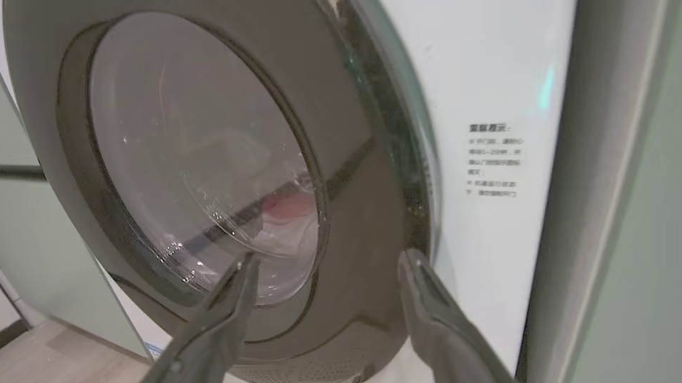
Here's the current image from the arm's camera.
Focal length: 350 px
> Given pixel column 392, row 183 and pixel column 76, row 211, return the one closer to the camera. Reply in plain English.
Pixel column 392, row 183 is nearer.
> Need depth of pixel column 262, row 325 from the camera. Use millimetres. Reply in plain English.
About 359 millimeters.
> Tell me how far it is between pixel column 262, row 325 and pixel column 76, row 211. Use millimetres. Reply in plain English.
Approximately 285 millimeters.
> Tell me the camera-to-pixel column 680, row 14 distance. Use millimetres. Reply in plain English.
It's 162 millimeters away.
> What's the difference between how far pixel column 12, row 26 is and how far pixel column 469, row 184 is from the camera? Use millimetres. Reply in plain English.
Roughly 80 millimeters farther from the camera.
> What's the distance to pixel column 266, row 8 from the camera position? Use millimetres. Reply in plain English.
Roughly 210 millimeters.
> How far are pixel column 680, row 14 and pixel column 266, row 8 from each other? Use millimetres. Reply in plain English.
Straight line: 211 millimeters.
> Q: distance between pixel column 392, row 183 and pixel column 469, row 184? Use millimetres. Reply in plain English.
My estimate is 50 millimeters.
